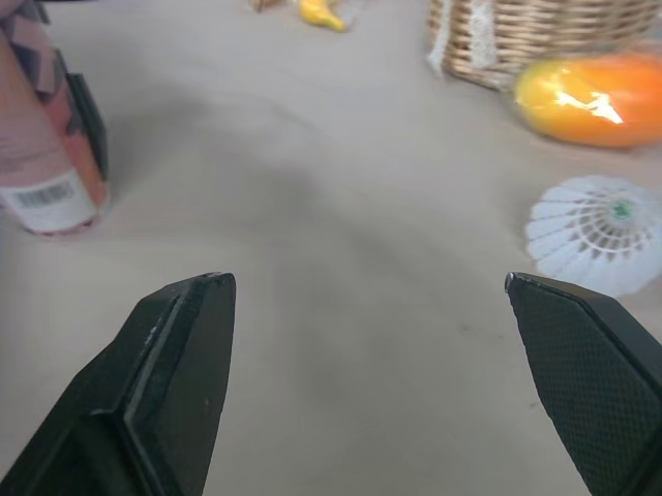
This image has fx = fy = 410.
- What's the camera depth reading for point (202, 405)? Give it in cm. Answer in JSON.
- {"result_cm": 7.1}
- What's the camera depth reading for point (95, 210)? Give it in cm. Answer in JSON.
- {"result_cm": 25.4}
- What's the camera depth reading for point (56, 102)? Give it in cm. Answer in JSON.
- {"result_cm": 20.8}
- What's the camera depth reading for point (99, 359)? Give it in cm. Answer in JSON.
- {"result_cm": 6.1}
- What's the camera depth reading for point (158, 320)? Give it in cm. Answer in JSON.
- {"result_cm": 6.7}
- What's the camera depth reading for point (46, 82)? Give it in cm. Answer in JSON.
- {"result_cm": 19.9}
